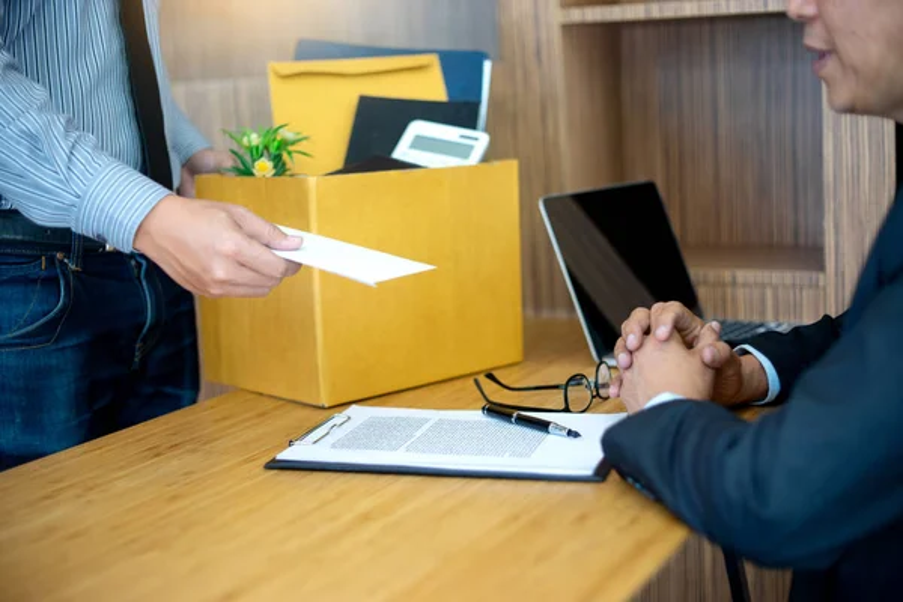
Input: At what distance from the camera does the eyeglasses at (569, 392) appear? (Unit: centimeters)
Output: That's 175.8 cm.
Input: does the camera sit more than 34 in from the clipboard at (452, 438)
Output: yes
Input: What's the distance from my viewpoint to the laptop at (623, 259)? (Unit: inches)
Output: Looks like 77.4 in.
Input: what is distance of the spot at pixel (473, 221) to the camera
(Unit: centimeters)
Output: It's 183.6 cm away.
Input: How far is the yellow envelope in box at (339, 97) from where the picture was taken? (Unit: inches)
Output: The depth is 74.4 in.
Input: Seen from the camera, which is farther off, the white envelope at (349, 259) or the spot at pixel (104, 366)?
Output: The spot at pixel (104, 366) is deeper.
